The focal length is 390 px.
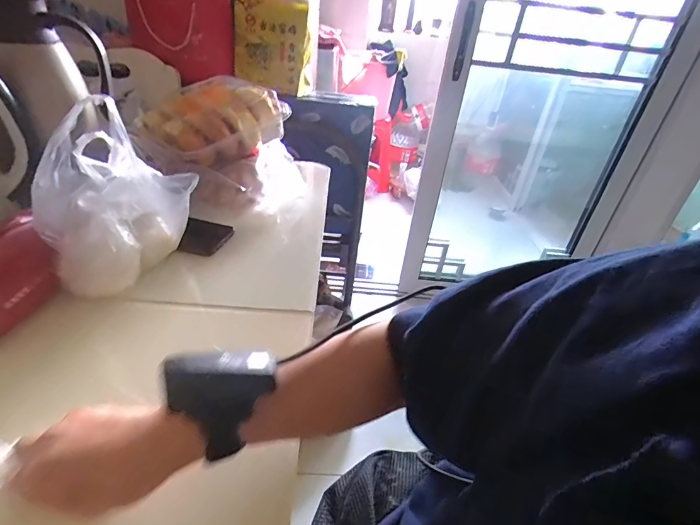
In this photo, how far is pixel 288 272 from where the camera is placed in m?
0.86

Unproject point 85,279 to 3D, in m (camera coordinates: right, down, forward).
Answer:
(-0.299, 0.019, 0.444)

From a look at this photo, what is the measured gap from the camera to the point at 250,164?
0.68 meters

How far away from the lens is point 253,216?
2.200 ft

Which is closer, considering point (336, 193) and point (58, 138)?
point (58, 138)

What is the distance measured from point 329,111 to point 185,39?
1.431ft

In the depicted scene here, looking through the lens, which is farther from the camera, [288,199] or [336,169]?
[336,169]

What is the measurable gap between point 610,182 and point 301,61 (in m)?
1.26

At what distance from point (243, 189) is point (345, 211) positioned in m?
0.74

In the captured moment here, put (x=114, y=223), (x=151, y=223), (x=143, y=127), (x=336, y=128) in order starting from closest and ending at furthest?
(x=114, y=223)
(x=151, y=223)
(x=143, y=127)
(x=336, y=128)

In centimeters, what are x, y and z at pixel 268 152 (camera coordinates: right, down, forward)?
(-15.3, -20.6, 73.7)

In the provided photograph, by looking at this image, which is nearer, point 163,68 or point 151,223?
point 151,223

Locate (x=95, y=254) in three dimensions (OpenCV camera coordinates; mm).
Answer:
(-281, -9, 435)

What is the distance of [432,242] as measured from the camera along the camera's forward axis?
1749 millimetres

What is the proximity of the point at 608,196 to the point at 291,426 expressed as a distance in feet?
5.65

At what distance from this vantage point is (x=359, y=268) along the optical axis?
196.8 centimetres

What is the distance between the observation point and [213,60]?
1.07 meters

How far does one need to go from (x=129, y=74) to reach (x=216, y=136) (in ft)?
2.10

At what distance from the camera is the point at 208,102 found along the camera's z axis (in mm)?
705

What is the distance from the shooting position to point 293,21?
102.8cm

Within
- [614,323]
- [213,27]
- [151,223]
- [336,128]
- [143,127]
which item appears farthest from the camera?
[336,128]

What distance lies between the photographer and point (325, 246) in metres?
1.47

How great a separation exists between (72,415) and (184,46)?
1.07 metres
